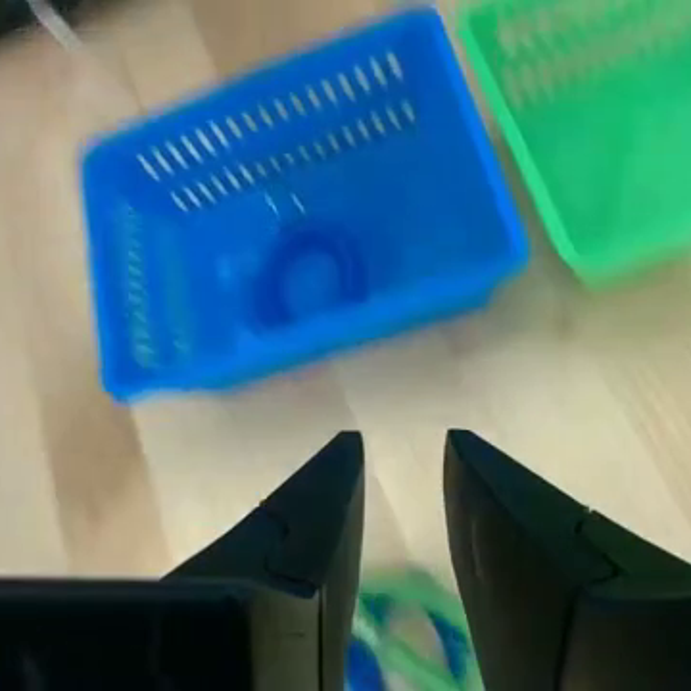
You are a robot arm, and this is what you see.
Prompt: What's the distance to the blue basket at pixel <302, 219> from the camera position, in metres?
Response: I'd say 0.28 metres.

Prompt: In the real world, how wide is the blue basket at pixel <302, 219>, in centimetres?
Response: About 15 centimetres.

